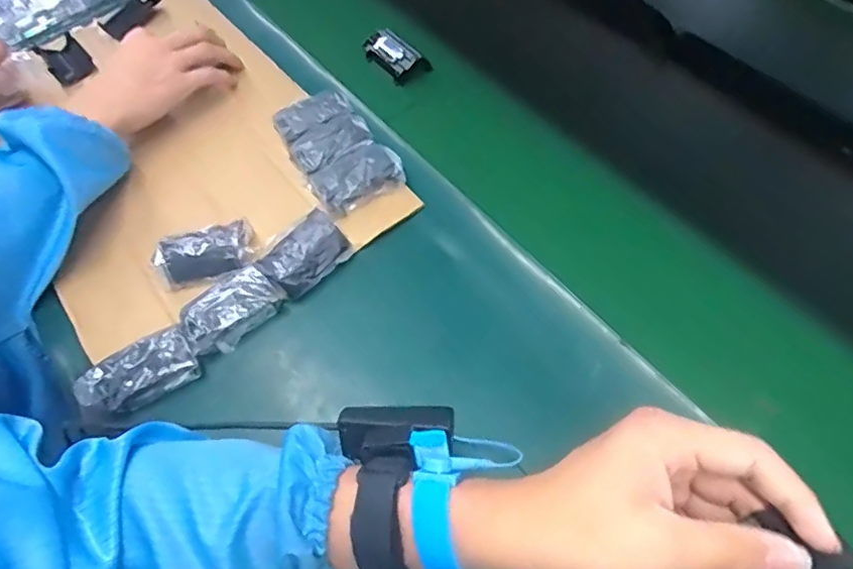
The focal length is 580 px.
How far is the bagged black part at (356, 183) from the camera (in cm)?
51.9
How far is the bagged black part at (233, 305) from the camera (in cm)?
45.7
